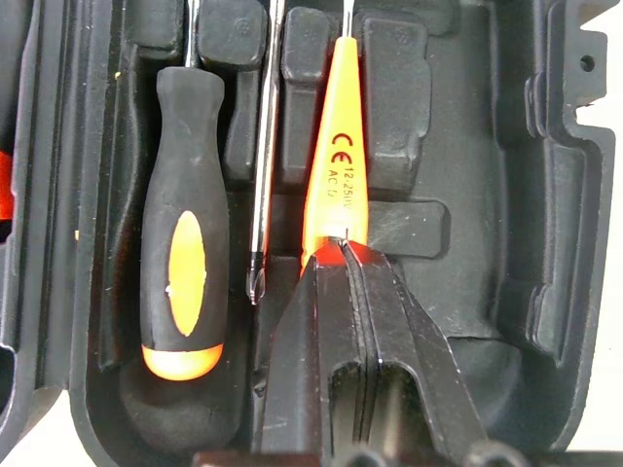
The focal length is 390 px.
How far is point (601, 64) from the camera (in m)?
0.107
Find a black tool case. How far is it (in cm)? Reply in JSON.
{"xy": [490, 184], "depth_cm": 12.5}
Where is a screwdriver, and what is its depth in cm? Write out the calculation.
Position in the image: (185, 248)
Opposite edges: (184, 66), (184, 379)
Apparent size = 379 - 66 = 313 px
Physical size: about 8.0 cm
Distance = focal length * physical size / apparent size = 390 * 8.0 / 313 = 10.0 cm
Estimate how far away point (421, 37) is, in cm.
10.8
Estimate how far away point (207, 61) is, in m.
0.103
